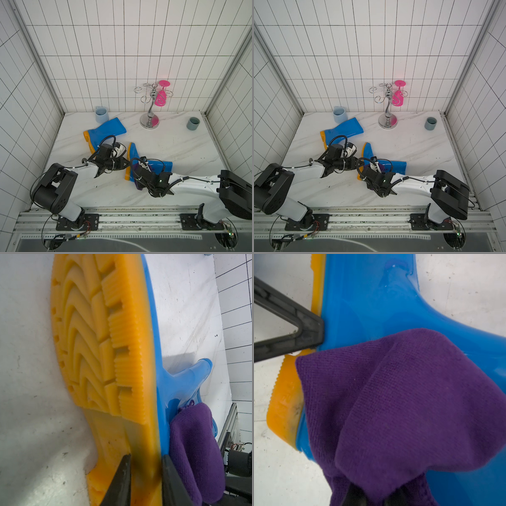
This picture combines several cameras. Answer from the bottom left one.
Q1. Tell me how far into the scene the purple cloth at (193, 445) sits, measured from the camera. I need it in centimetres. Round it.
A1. About 13 centimetres.

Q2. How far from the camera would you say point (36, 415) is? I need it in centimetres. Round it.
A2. About 10 centimetres.

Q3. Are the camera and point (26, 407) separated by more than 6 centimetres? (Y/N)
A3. Y.

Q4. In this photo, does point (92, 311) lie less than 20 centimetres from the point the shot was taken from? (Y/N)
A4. Y.

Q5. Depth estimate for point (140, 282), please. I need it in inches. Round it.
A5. About 2 inches.

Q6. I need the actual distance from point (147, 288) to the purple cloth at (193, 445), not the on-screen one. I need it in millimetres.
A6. About 126 millimetres.

